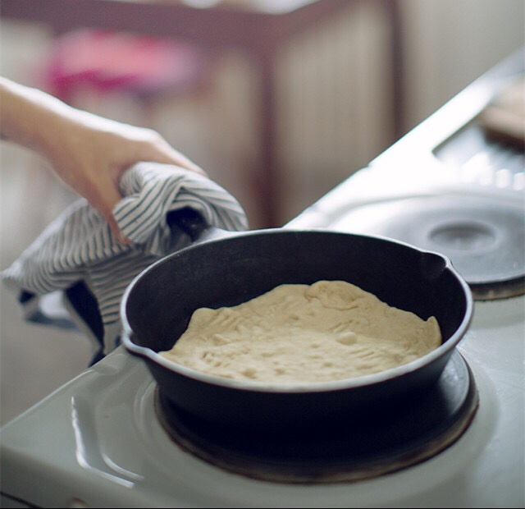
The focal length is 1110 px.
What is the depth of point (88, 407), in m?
0.81
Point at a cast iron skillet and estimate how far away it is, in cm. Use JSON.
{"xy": [261, 273], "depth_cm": 91.8}
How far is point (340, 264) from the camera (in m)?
0.91
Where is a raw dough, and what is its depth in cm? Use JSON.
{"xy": [305, 335], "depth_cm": 84.5}
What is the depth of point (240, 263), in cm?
90.9
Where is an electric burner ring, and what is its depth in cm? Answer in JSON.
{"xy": [337, 442], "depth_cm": 74.0}
